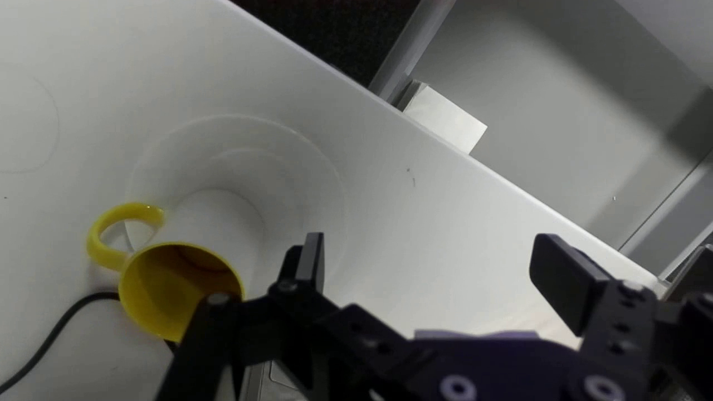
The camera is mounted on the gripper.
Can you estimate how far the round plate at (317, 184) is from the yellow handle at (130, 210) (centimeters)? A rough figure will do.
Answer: 15 cm
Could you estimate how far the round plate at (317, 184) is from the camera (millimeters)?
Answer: 346 mm
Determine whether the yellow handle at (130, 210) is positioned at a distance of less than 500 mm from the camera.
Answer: Yes
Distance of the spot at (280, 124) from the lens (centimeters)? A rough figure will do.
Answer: 33 cm
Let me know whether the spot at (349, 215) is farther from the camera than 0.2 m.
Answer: Yes
